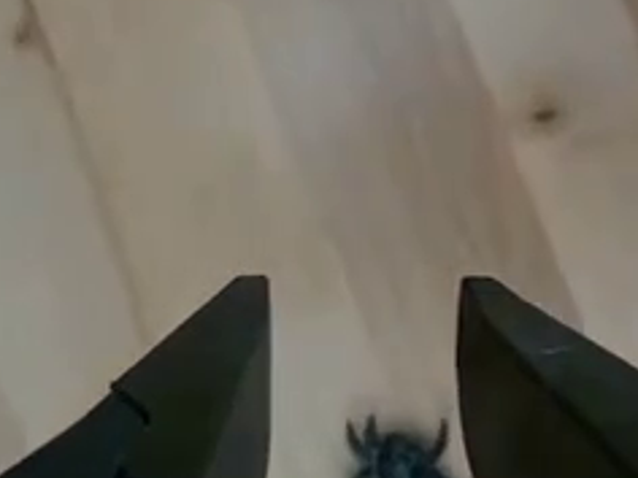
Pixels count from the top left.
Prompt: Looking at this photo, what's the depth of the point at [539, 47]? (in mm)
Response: Roughly 182 mm from the viewpoint.

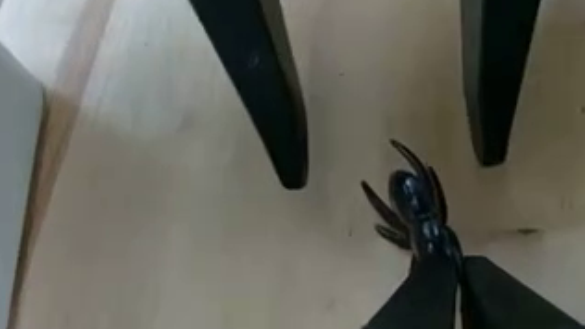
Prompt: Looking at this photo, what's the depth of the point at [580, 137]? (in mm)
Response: Roughly 119 mm from the viewpoint.

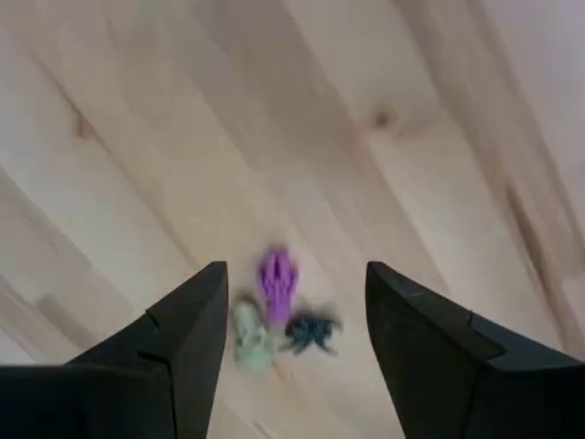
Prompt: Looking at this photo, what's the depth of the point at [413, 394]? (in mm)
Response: Roughly 82 mm from the viewpoint.

